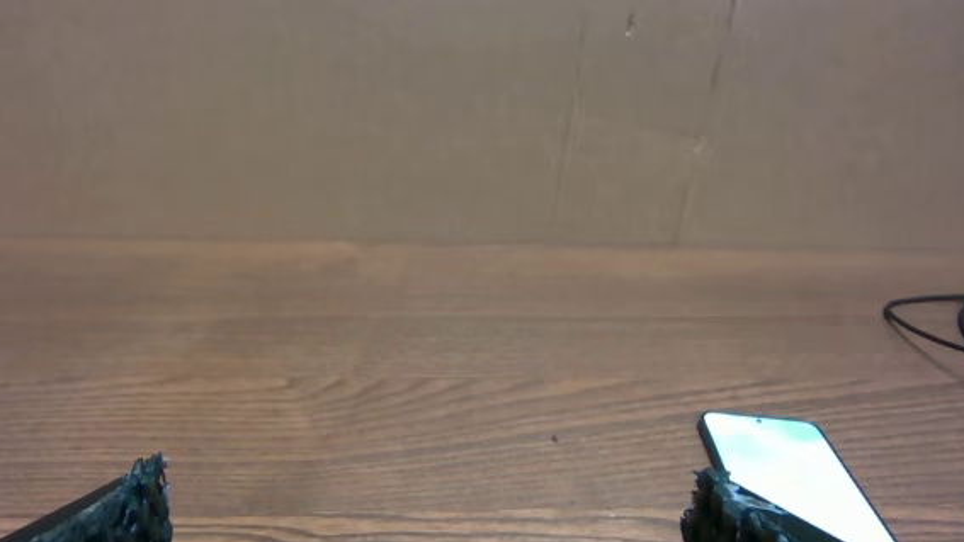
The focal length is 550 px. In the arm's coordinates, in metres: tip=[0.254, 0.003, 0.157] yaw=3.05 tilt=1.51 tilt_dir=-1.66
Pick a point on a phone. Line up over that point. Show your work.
Phone: at (791, 485)
Going straight down, the gripper lands: below the picture
Gap right in the picture ≈ 0.212 m
Gap up in the picture ≈ 0.159 m
Picture right, in the arm's axes = (cos(yaw), sin(yaw)) = (cos(3.05), sin(3.05)) = (-0.996, 0.091)
Picture up, in the arm's axes = (-sin(yaw), cos(yaw)) = (-0.091, -0.996)
Move = gap right * picture right + gap up * picture up = 0.212 * (-0.996, 0.091) + 0.159 * (-0.091, -0.996) = (-0.226, -0.139) m
New position = tip + move = (0.254, 0.003) + (-0.226, -0.139) = (0.028, -0.136) m
Length of the move = sqrt((-0.226)^2 + (-0.139)^2) = 0.265 m
Lined up already (within 0.02 m)? 0.265 >= 0.02, so no
